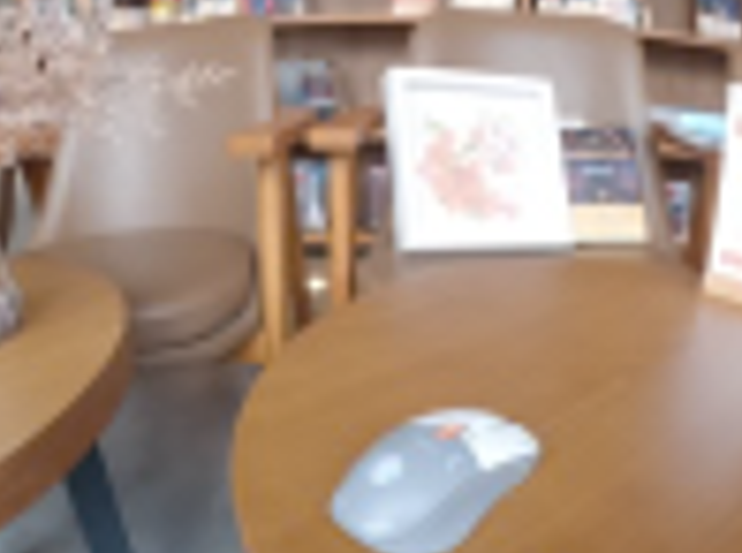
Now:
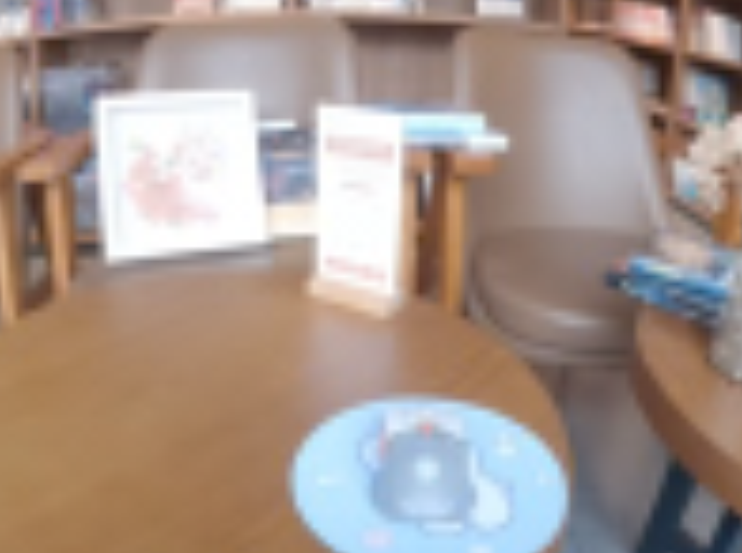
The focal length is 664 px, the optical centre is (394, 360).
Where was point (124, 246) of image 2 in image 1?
[421, 234]
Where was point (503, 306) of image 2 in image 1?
out of view
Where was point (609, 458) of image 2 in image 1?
out of view
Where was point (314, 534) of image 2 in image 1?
out of view
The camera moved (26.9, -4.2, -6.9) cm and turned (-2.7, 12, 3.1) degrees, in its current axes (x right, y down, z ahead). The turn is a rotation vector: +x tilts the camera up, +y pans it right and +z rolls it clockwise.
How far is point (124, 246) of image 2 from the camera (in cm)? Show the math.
Same point in image 1: (421, 234)
Lens distortion: too large to triangulate
Depth ≈ 102.2 cm
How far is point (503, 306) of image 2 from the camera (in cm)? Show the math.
Same point in image 1: out of view, so can't triangulate
Depth ≈ 103.1 cm
